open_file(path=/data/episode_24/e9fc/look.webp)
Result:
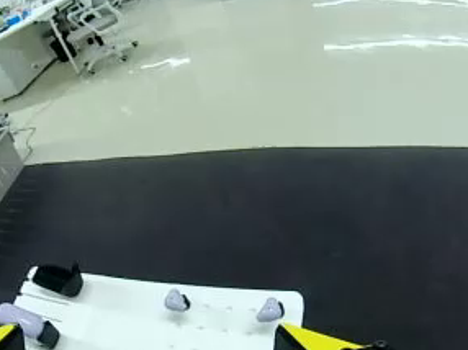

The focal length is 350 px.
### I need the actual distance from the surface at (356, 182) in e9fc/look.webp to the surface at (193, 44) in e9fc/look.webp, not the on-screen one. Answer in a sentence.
The distance is about 2.78 meters.

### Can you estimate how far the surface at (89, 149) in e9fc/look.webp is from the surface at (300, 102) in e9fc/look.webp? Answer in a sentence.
I'd say 1.31 meters.

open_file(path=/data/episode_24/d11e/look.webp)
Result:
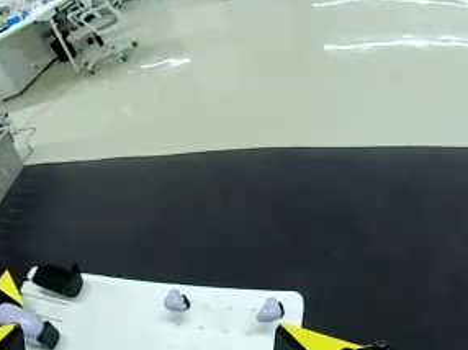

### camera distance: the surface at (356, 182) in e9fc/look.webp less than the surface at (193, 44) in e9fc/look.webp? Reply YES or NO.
YES

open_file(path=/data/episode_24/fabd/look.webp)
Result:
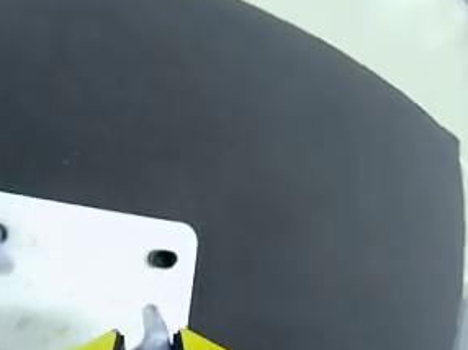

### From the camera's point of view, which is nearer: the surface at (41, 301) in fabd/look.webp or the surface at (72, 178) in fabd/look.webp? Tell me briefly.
The surface at (41, 301) in fabd/look.webp.

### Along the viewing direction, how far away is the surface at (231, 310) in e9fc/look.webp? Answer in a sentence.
The depth is 0.26 meters.

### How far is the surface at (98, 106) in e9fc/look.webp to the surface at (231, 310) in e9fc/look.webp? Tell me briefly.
Just about 2.52 meters.

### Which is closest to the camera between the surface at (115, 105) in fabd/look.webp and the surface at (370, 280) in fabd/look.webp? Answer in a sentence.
The surface at (115, 105) in fabd/look.webp is closer.

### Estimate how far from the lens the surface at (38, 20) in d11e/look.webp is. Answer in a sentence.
It's roughly 2.81 meters from the lens.

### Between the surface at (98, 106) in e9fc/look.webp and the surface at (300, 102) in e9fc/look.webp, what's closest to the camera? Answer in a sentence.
The closer one is the surface at (300, 102) in e9fc/look.webp.

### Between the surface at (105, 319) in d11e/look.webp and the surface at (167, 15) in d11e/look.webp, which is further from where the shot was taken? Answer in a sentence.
The surface at (167, 15) in d11e/look.webp is deeper.

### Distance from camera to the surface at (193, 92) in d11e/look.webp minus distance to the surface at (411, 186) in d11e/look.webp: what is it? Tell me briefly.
by 1.88 meters

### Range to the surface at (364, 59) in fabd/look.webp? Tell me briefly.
Somewhere near 0.35 meters.

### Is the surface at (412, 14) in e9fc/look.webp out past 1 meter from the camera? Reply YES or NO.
YES

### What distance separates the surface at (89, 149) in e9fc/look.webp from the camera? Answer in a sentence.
The camera is 2.06 meters from the surface at (89, 149) in e9fc/look.webp.

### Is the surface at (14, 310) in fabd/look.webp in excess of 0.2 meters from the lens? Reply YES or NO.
NO

